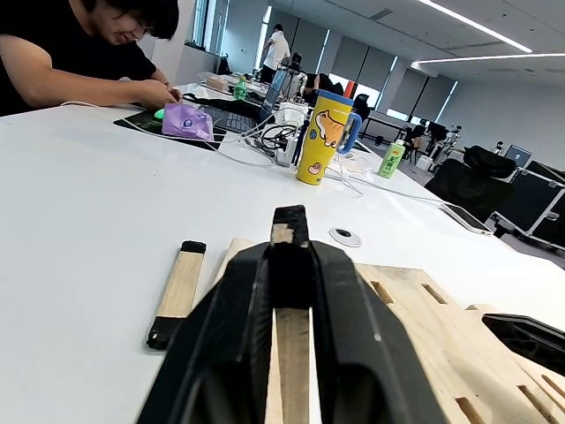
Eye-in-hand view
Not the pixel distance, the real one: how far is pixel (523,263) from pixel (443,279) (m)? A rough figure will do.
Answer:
Around 0.35 meters, point to point.
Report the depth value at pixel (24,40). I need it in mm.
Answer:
That's 594 millimeters.
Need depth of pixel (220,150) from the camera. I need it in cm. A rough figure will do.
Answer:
Roughly 71 centimeters.
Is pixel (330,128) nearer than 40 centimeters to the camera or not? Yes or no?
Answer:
No
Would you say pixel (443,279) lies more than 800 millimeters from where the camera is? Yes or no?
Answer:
No
